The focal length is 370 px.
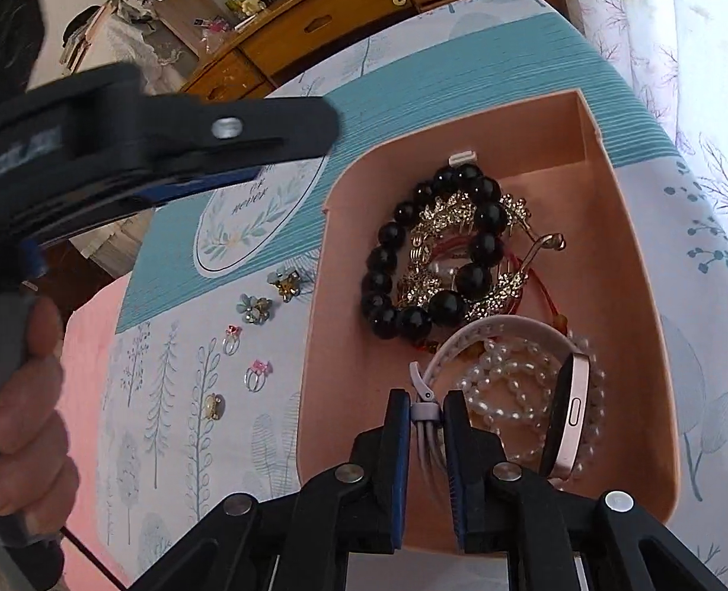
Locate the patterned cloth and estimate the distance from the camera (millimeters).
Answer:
(171,382), 300 millimeters

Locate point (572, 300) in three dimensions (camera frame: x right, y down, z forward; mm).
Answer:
(87, 1, 134)

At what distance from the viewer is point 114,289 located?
103.8cm

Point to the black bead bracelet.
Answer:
[438, 263]

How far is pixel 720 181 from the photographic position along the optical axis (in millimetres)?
202

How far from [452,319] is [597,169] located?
9.5cm

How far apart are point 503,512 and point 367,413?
0.343 ft

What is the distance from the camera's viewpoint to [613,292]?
12.3 centimetres

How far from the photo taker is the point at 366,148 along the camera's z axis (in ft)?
0.90

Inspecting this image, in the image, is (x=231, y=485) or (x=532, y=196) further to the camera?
(x=231, y=485)

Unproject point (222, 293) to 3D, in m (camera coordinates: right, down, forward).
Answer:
(-0.124, -0.003, 0.300)

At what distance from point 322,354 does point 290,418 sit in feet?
0.24

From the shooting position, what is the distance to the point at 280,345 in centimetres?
23.0

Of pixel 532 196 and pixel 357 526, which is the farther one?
pixel 532 196

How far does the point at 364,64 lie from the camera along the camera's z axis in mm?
365

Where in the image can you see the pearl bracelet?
[503,382]

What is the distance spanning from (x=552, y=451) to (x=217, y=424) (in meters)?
0.22

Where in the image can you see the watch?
(571, 417)

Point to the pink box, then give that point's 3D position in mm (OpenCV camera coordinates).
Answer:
(313, 334), at (-21, 16, 150)

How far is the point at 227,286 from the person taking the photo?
0.30m

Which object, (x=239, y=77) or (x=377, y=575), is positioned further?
(x=239, y=77)

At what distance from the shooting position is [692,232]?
11.3 cm
